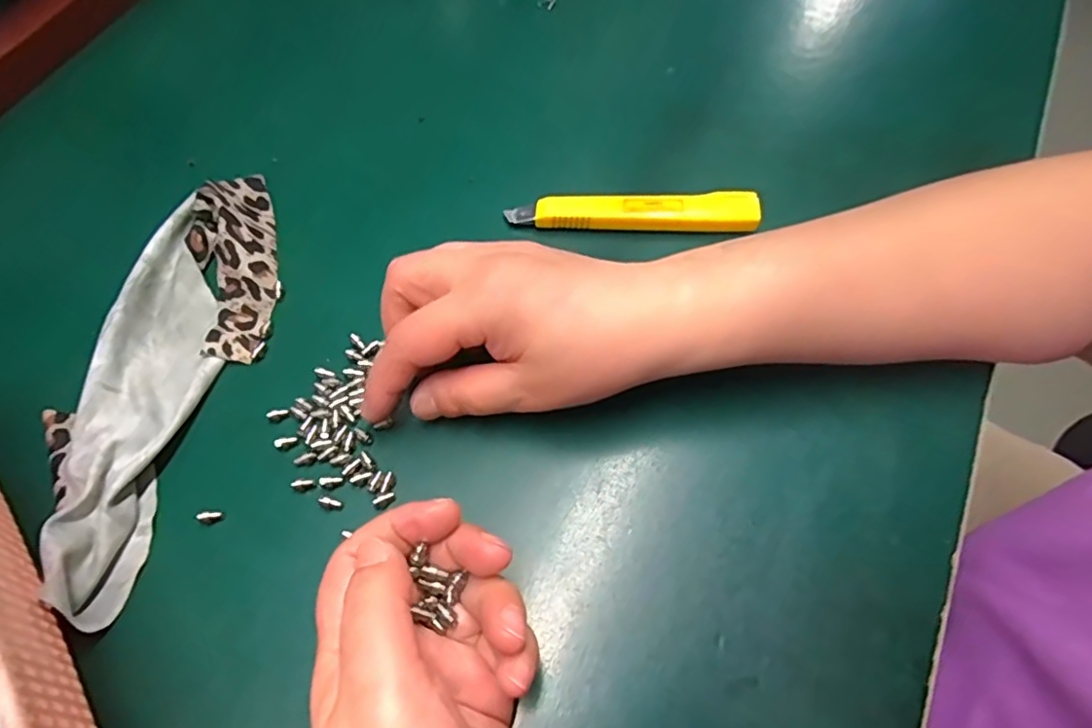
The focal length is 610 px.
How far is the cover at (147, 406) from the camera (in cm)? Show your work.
Opposite edges: (265, 184), (43, 599)
True span ≈ 23.0 cm
Span in pixels = √((265 - 43)² + (599 - 184)²) = 471 px
Depth = focal length · true span / span in pixels = 610 · 23.0 / 471 = 29.8 cm
